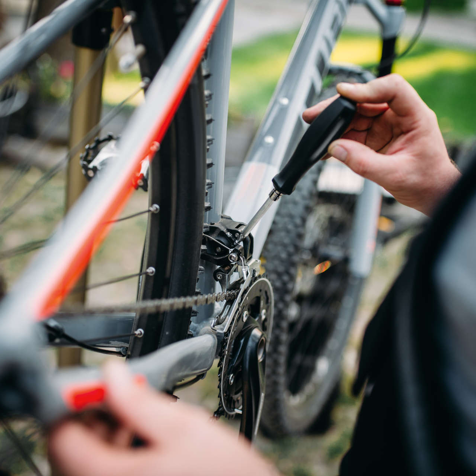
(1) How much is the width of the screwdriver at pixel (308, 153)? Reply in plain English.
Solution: That'd be about 0.026 metres.
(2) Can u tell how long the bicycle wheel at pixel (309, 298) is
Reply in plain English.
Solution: Best guess, 0.658 metres.
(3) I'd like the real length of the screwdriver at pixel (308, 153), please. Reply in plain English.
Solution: Estimated 0.197 metres.
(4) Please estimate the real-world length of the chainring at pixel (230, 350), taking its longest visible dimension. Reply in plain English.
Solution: Best guess, 0.167 metres.
